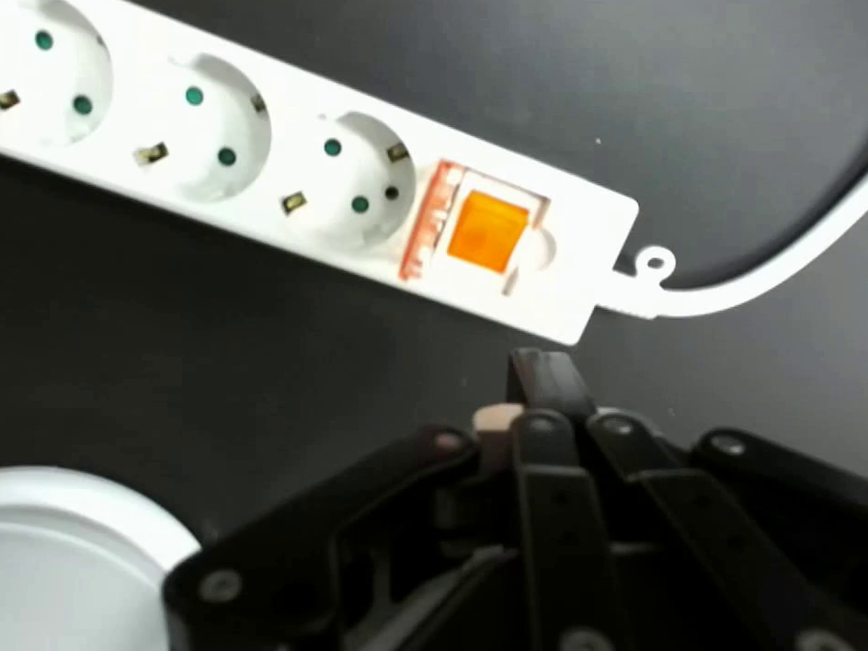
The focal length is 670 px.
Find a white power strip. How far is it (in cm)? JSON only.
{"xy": [570, 311], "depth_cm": 21.3}
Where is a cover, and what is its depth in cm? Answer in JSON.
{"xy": [428, 223], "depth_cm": 19.7}
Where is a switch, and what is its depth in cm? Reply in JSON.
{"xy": [488, 231], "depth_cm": 20.0}
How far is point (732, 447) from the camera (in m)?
0.120
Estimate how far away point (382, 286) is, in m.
0.244
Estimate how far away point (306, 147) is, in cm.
19.3
